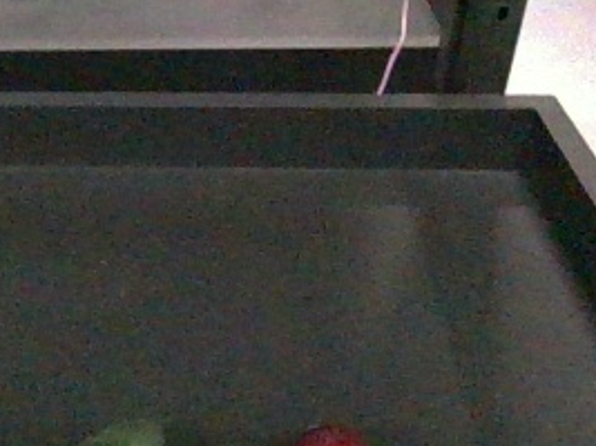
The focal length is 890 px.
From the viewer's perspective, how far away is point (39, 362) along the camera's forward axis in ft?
2.102

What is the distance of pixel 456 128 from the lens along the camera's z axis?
870 millimetres

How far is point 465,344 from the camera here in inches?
27.59

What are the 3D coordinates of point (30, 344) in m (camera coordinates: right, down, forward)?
(-0.202, 0.092, 0.655)

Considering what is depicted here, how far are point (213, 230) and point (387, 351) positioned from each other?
7.67 inches

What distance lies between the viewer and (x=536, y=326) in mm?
725

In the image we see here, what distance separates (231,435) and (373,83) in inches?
18.47

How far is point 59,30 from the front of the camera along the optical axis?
109.6cm

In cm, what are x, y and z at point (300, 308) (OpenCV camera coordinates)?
(0.0, 6.7, 71.6)

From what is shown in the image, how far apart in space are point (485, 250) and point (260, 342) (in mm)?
232

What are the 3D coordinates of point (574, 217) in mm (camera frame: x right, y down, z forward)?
(228, -6, 784)

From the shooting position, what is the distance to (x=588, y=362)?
0.698 metres

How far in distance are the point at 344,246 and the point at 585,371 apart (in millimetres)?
213

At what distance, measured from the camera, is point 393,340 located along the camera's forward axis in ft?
2.289

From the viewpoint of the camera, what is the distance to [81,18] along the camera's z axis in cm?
112.4

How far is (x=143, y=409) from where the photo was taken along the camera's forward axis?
612 mm
